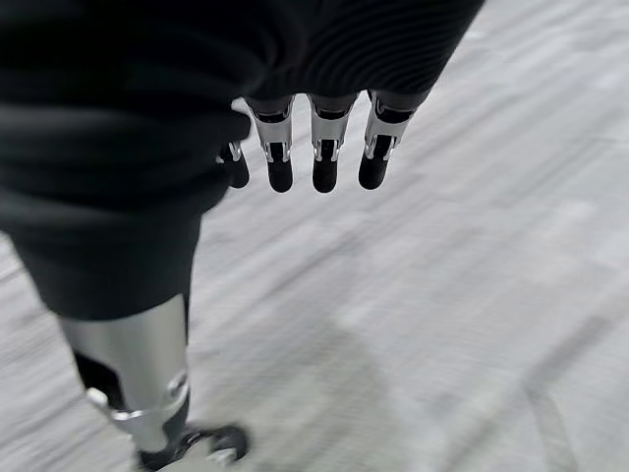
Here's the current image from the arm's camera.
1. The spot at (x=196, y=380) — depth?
21.7 inches or so.
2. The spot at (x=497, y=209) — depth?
27.8 inches or so.
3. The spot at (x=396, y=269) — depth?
25.4 inches or so.
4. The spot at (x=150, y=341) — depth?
2.6 inches or so.
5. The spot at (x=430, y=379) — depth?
21.7 inches or so.
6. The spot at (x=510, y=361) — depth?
22.1 inches or so.
